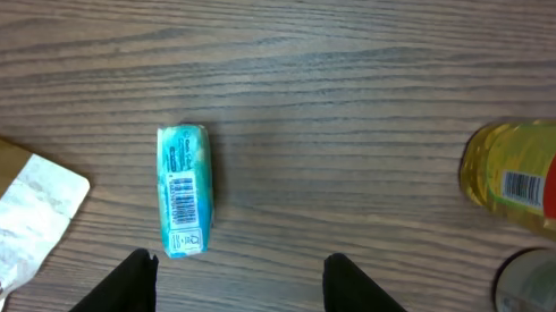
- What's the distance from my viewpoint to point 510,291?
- 259 mm.
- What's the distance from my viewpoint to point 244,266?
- 266 mm.
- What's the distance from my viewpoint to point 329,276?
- 92 mm.
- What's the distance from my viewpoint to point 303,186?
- 263 mm.
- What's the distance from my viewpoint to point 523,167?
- 209 mm.
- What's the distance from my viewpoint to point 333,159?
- 262 mm.
